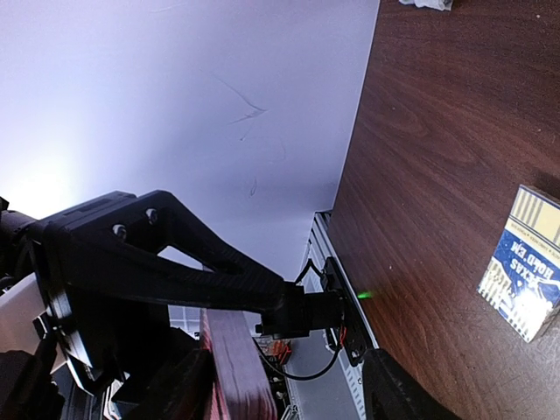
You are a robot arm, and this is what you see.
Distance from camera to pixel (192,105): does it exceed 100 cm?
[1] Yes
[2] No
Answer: [2] No
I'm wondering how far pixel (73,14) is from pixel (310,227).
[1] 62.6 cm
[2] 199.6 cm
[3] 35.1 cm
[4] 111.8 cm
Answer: [1] 62.6 cm
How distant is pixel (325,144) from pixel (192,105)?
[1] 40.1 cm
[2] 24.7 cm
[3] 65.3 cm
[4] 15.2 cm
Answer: [2] 24.7 cm
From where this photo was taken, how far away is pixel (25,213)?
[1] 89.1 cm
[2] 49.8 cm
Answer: [2] 49.8 cm
